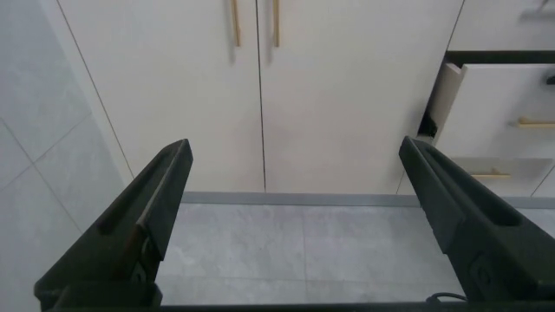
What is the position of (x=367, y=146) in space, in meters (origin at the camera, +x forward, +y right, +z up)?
(0.776, 0.250, 0.035)

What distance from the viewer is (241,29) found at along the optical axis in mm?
591

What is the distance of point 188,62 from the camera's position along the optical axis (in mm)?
635

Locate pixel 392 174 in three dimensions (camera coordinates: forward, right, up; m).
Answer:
(0.837, 0.344, -0.045)

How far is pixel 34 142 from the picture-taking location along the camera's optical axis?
555 mm

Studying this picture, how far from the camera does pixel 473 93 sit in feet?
1.965

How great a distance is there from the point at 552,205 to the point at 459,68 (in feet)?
2.438

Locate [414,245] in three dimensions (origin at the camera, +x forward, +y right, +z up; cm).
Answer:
(86.6, 42.7, -26.5)

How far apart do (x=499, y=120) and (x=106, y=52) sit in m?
0.905

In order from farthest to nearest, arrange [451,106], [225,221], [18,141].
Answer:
[225,221], [451,106], [18,141]

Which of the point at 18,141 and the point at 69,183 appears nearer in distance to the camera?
the point at 18,141

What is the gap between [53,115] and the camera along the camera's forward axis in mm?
596

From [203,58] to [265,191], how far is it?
43.5 cm

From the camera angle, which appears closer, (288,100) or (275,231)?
(288,100)

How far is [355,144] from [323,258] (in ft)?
1.141

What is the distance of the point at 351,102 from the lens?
27.36 inches

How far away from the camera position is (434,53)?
2.023ft

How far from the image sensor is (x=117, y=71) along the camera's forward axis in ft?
2.121

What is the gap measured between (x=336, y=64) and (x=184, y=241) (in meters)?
0.666

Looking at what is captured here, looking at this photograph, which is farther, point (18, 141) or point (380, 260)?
point (380, 260)

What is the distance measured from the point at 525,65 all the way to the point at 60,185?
39.91 inches

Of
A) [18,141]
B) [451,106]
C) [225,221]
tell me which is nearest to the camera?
[18,141]

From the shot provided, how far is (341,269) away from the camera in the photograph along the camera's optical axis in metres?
0.809
